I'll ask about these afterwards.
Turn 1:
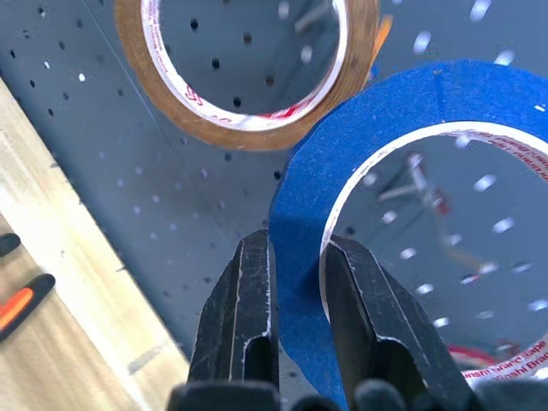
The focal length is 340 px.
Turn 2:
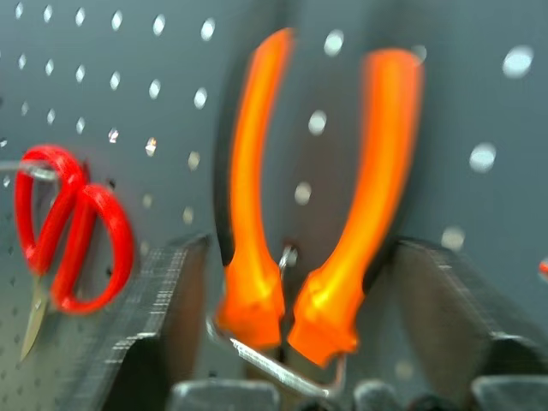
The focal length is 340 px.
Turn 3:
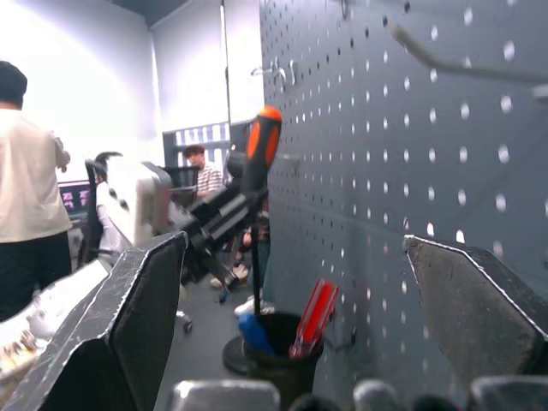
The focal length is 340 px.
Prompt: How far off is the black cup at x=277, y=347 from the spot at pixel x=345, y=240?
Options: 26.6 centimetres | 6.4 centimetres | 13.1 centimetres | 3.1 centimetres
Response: 13.1 centimetres

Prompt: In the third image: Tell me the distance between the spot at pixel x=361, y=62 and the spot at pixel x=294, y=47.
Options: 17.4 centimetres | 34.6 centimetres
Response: 17.4 centimetres

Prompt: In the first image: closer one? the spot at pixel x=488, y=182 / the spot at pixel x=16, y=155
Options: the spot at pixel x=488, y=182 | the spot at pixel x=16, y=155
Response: the spot at pixel x=488, y=182

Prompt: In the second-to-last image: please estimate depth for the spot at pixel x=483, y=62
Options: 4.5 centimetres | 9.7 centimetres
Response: 9.7 centimetres

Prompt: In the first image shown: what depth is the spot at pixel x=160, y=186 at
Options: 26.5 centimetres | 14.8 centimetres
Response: 26.5 centimetres

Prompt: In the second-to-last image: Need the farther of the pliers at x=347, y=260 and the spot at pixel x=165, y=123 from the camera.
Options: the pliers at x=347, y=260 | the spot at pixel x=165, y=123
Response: the spot at pixel x=165, y=123

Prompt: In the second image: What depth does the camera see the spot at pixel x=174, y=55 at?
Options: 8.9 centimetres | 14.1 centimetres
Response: 14.1 centimetres

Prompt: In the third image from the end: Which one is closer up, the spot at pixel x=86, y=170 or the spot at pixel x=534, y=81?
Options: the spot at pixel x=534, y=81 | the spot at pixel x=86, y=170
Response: the spot at pixel x=534, y=81

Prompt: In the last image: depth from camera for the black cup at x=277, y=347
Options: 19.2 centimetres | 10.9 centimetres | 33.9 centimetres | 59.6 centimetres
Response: 33.9 centimetres

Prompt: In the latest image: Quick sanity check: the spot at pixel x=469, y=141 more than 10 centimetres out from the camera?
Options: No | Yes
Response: Yes

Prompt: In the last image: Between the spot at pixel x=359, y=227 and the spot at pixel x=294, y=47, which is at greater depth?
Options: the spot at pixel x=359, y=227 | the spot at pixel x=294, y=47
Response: the spot at pixel x=294, y=47

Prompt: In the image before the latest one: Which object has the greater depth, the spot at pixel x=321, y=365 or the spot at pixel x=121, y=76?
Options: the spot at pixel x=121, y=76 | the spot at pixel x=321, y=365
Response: the spot at pixel x=121, y=76

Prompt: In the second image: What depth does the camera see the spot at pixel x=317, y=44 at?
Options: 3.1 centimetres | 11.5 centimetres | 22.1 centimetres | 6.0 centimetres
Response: 11.5 centimetres

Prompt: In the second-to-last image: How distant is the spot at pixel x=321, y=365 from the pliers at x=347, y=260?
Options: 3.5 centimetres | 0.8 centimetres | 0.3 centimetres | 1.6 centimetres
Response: 3.5 centimetres

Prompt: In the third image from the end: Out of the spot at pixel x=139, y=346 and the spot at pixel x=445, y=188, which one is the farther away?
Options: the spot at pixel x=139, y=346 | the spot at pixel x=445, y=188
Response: the spot at pixel x=139, y=346

